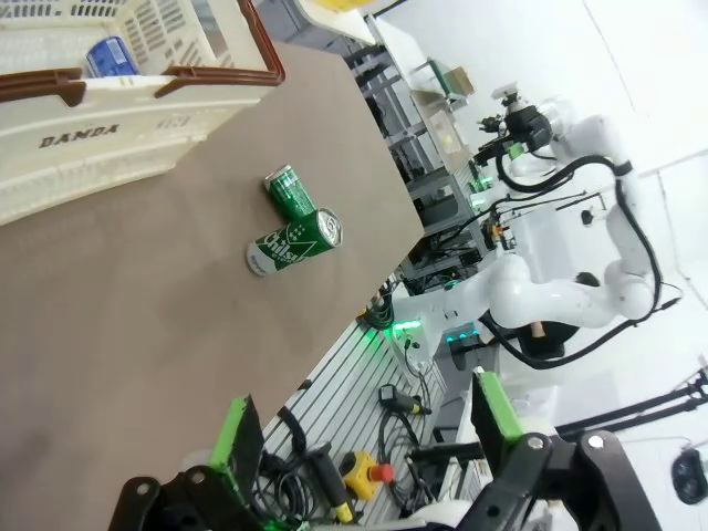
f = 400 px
### Which one is more in the foreground, the point at (x=321, y=14) or the blue can at (x=112, y=56)?
Comparing the point at (x=321, y=14) with the blue can at (x=112, y=56), the nearer to the camera is the blue can at (x=112, y=56).

### distance the blue can at (x=112, y=56) and the point at (x=194, y=106)
Use m.
Going straight from the blue can at (x=112, y=56) to the point at (x=194, y=106) covers 0.191 m.

### What is the distance between the camera and the point at (x=280, y=375) (m)?
The distance between the camera and the point at (x=280, y=375) comes out to 0.577 m.

### Can you tell if the point at (x=587, y=44) is more than 1 m away from the camera? Yes or no?
Yes

### How far from the camera would you say the point at (x=510, y=500) is (m)?
The point at (x=510, y=500) appears at a camera distance of 0.076 m.

### How far is the point at (x=10, y=245) located from the point at (x=321, y=14) (m)?
The Euclidean distance from the point at (x=10, y=245) to the point at (x=321, y=14) measures 1.095 m.

### Estimate the true distance between the point at (x=510, y=500) and the point at (x=587, y=44). Use m.
From the point at (x=510, y=500) to the point at (x=587, y=44) it is 4.105 m.

